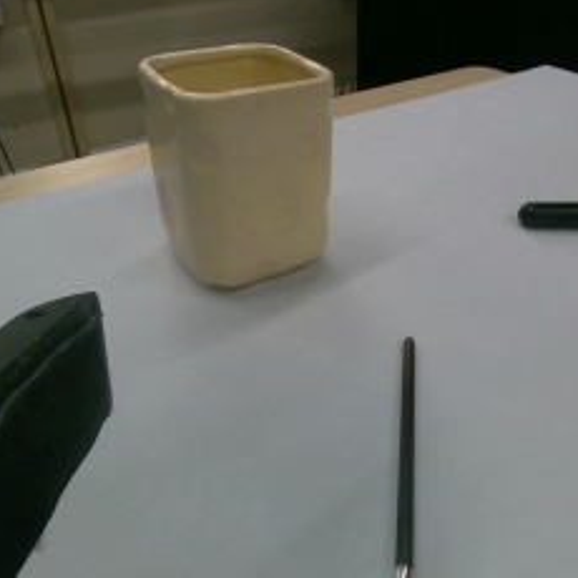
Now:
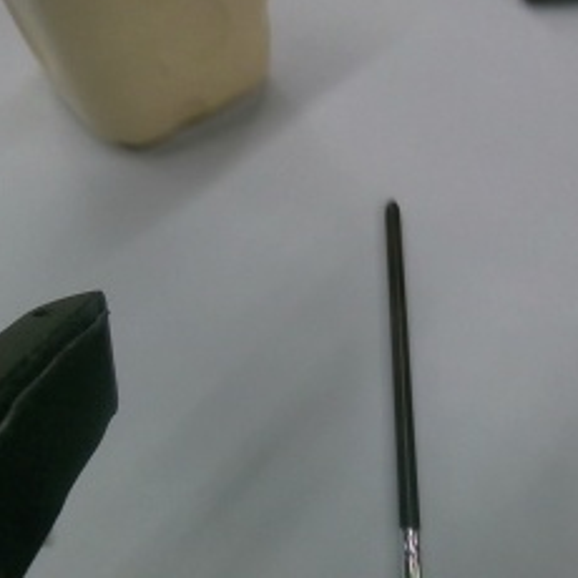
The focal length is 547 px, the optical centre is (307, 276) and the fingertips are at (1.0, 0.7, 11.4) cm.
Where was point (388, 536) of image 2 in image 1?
[385, 570]
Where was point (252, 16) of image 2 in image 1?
[315, 208]
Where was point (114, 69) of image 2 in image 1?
[220, 226]
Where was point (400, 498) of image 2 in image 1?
[398, 543]
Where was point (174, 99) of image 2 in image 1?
[255, 257]
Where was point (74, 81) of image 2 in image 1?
[191, 235]
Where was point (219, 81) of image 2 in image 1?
[288, 252]
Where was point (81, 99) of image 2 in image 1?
[193, 249]
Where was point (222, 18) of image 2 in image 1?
[295, 206]
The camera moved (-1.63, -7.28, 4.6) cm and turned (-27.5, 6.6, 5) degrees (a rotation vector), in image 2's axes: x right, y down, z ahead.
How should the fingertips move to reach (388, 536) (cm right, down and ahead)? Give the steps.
Match in image 1: (385, 570)
Lens distortion: small
Corrected for the turn = (385, 570) rotated by (27.5, -6.6, -5) degrees = (326, 278)
Parallax in y = 278 - 536 = -258 px
Pixels from centre = 278 - 276 = 2 px
Depth = (focal length * move down - pixels from centre * move ahead) / parallax = (547 * (-7.28) - 2 * 4.6) / (-258) = (-3982.16 - 9.2) / (-258) = -3991.36 / (-258) = 15.5 cm
Right of the camera = (x - centre x) * depth / focal length = (388 - 307) * 15.5 / 547 = 2.3 cm
Down from the camera = (y - centre y) * depth / focal length = (536 - 276) * 15.5 / 547 = 7.4 cm
From the fingertips = (right, down, depth) - fingertips = (2.3, 7.4, 15.5) - (1.0, 0.7, 11.4) = (1.3, 6.7, 4.1) cm
Is that point where the fingertips would close? no
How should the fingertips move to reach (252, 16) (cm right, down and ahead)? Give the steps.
Match in image 1: (315, 208)
Lens distortion: small
Corrected for the turn = (315, 208) rotated by (27.5, -6.6, -5) degrees = (225, -100)
Parallax in y = -100 - 16 = -116 px
Pixels from centre = -100 - 276 = -376 px
Depth = (focal length * move down - pixels from centre * move ahead) / parallax = (547 * (-7.28) - (-376) * 4.6) / (-116) = (-3982.16 - (-1729.6)) / (-116) = -2252.56 / (-116) = 19.4 cm
Right of the camera = (x - centre x) * depth / focal length = (252 - 307) * 19.4 / 547 = -2.0 cm
Down from the camera = (y - centre y) * depth / focal length = (16 - 276) * 19.4 / 547 = -9.2 cm
From the fingertips = (right, down, depth) - fingertips = (-2.0, -9.2, 19.4) - (1.0, 0.7, 11.4) = (-3.0, -9.9, 8.0) cm
Is that point where the fingertips would close? no
